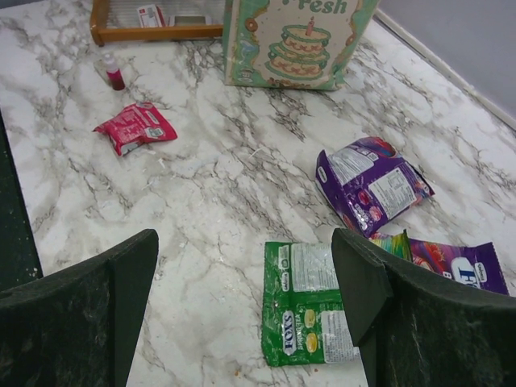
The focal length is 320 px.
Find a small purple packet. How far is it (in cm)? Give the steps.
Position in the image: (366, 181)
Edge pixels: (347, 146), (394, 217)
Size in the image = sqrt((394 - 347)**2 + (217 - 146)**2) = 85 px
True size ~ 11.4 cm
Depth = focal length * true size / size in the image = 320 * 11.4 / 85 = 42.9 cm
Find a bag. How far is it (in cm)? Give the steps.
Position in the image: (282, 43)
Edge pixels: (223, 44), (355, 44)
Size in the image = 355 - 223 = 132 px
True size ~ 19.6 cm
Depth = focal length * true size / size in the image = 320 * 19.6 / 132 = 47.5 cm
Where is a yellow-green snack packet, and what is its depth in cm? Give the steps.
Position in the image: (305, 330)
Edge pixels: (304, 244), (311, 363)
Size in the image = sqrt((311 - 304)**2 + (363 - 244)**2) = 119 px
True size ~ 12.4 cm
Depth = focal length * true size / size in the image = 320 * 12.4 / 119 = 33.3 cm
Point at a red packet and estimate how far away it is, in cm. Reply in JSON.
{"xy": [139, 125], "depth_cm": 45.2}
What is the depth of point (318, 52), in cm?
45.2
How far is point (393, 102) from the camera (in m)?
0.537
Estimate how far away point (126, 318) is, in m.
0.111
